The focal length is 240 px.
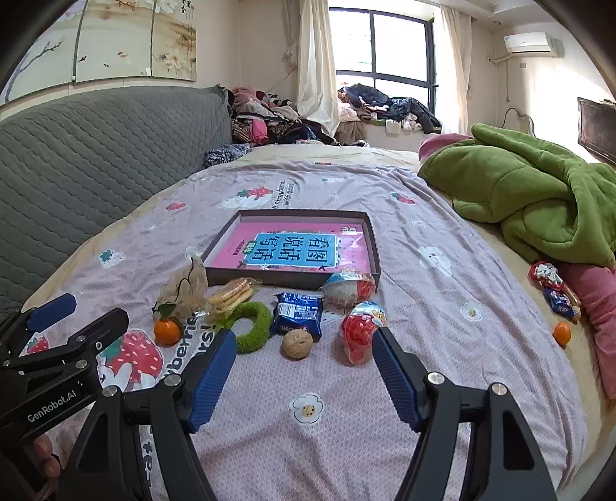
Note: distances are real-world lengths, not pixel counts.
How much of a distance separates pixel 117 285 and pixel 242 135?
5.477 feet

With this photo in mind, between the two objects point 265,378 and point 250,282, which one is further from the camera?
point 250,282

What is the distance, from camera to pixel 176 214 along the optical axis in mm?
603

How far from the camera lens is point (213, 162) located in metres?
1.231

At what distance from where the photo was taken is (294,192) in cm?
67.9

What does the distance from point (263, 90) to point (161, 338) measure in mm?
2845

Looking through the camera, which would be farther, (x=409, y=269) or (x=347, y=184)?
(x=347, y=184)

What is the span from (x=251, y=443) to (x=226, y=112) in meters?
1.987

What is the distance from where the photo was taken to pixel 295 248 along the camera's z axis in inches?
17.58

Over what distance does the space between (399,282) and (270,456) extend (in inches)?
11.99

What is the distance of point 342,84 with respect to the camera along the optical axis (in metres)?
2.466

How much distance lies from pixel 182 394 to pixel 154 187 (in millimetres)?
1099

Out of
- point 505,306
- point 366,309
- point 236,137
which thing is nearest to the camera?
point 366,309

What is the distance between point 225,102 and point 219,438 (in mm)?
2041

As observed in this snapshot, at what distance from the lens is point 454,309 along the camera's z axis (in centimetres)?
29.1

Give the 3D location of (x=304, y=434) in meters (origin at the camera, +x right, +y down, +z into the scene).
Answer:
(-0.001, 0.148, 0.176)

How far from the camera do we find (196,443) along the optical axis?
16.2 cm

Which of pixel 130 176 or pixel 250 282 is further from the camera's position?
pixel 130 176

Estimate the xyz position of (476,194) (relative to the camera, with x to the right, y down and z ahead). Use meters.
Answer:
(0.516, -0.226, 0.553)

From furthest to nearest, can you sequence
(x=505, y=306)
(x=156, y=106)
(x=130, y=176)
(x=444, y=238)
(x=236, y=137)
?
(x=236, y=137)
(x=156, y=106)
(x=130, y=176)
(x=444, y=238)
(x=505, y=306)

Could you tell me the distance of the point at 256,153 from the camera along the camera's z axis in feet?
4.610

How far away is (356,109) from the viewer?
2287mm

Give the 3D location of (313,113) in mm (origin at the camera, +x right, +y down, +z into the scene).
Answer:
(78, -1578, 2025)
